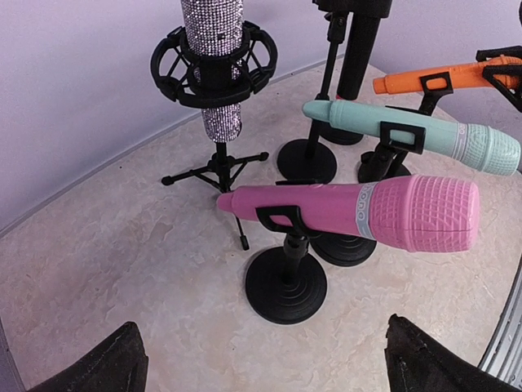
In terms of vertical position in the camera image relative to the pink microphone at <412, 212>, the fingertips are further down.
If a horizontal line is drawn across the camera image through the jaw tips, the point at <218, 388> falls below it.
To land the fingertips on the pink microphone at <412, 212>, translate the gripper 3.0 inches right, 0.8 inches up and 2.1 inches forward.
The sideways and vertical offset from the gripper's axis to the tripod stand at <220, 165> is 2.3 inches left and 2.1 inches down.
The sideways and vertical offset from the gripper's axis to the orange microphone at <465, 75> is 10.1 inches right and 4.0 inches up.
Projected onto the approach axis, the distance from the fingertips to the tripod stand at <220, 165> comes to 12.9 inches.
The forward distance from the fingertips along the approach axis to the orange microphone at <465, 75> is 10.0 inches.
